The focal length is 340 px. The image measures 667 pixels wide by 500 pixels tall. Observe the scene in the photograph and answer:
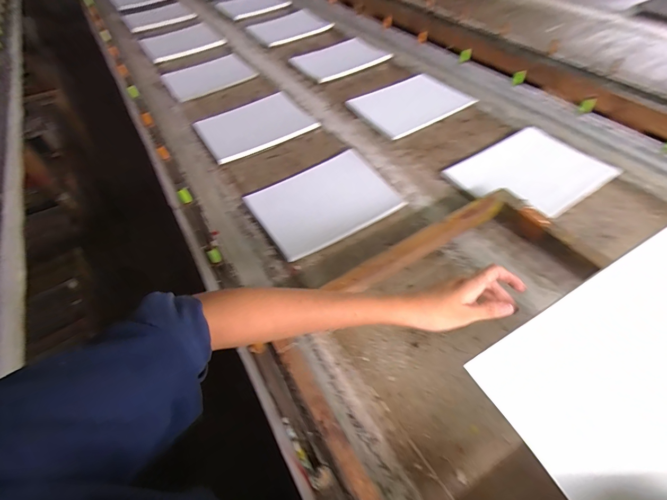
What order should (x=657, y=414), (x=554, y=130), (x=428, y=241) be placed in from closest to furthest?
1. (x=657, y=414)
2. (x=428, y=241)
3. (x=554, y=130)

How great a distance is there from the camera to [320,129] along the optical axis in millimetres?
873

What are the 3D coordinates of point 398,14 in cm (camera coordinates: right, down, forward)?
(30.1, -109.6, 155.7)

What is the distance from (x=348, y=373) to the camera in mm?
487

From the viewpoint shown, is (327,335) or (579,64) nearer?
(327,335)

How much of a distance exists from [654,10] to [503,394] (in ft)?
5.98

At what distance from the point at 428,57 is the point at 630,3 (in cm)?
105.4

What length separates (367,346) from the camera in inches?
19.98

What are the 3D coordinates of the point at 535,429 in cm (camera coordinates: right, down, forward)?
(19.7, 17.5, 32.7)

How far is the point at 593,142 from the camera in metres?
0.76

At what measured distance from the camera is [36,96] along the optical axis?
2.02 meters

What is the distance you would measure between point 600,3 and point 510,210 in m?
1.47

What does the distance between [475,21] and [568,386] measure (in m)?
1.43

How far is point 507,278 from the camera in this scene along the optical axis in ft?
1.20

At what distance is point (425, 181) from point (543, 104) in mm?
407

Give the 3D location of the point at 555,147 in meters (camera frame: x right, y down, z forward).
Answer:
(0.490, -0.226, 0.740)

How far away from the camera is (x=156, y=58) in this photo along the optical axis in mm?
1184

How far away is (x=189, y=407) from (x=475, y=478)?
34.0 cm

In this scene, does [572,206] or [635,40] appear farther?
[635,40]

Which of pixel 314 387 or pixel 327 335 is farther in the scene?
pixel 327 335

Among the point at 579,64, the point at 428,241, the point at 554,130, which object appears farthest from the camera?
the point at 579,64

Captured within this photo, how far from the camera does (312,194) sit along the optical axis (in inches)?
27.77

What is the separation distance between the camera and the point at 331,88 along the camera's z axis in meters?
1.00
